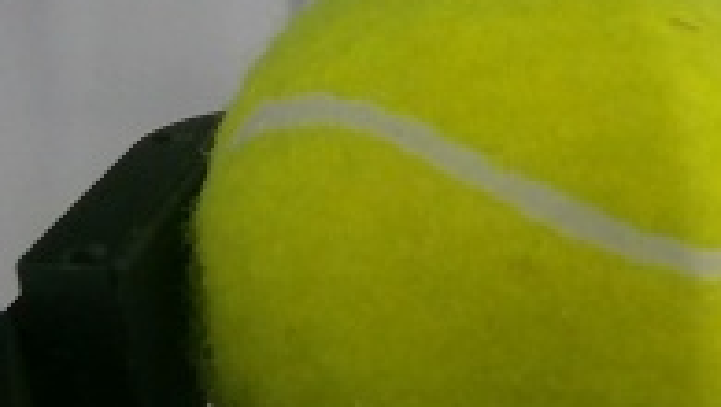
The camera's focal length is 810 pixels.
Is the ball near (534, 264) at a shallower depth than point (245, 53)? Yes
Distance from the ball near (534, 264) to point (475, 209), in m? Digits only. 0.007
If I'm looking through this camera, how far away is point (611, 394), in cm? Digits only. 6.2
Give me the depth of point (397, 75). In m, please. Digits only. 0.069
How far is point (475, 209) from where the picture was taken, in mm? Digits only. 65
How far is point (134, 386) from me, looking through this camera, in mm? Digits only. 78
